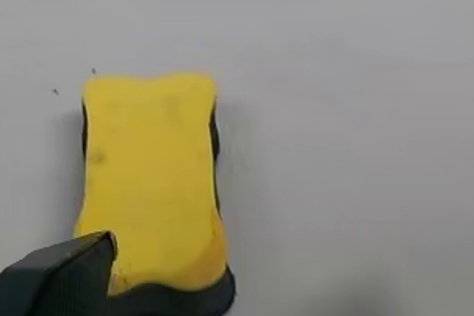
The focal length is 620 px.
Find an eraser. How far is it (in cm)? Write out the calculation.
Pixel: (150, 191)
Edges: (82, 207), (216, 194)
Apparent size = √((216 - 82)² + (207 - 194)²) = 135 px
Physical size ≈ 2.9 cm
Depth = focal length · physical size / apparent size = 620 · 2.9 / 135 = 13.3 cm
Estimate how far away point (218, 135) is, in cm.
16.3
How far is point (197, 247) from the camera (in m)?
0.127
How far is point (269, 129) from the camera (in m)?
0.176
